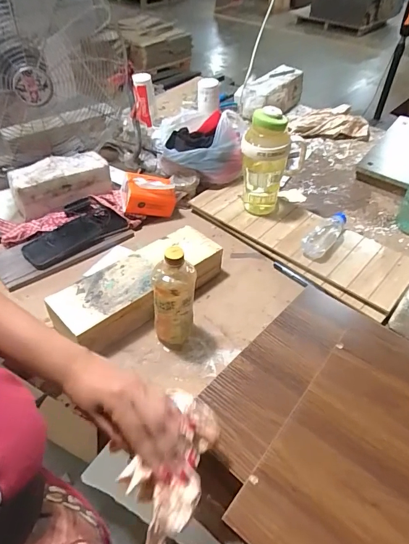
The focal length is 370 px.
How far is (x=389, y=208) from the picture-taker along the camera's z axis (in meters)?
1.01

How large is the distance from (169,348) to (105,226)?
389mm

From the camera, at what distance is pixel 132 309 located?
661 mm

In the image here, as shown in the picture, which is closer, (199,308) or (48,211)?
(199,308)

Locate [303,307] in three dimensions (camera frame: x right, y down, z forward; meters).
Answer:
(0.155, 0.056, 0.584)

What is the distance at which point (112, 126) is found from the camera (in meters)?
1.24

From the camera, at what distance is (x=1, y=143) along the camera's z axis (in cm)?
111.5

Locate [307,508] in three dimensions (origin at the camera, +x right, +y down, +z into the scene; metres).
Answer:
(0.103, 0.237, 0.371)

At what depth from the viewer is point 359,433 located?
431mm

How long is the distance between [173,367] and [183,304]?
0.12 metres

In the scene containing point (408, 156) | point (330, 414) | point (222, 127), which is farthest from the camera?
point (408, 156)

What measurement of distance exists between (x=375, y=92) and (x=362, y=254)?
6.143ft

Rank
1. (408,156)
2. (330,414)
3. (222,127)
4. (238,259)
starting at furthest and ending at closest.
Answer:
(408,156), (222,127), (238,259), (330,414)

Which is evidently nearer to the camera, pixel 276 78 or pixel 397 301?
pixel 397 301

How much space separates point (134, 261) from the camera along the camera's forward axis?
2.417 ft

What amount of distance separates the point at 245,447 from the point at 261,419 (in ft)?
0.14

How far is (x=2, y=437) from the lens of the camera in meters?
0.23

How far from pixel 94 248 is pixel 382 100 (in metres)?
2.26

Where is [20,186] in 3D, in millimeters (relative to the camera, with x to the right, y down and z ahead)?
(-439, -205, 886)

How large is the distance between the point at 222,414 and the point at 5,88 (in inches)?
33.13

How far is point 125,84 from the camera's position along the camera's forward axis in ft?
3.43

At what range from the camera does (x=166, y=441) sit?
0.36m

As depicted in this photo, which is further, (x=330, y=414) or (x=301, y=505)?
(x=330, y=414)
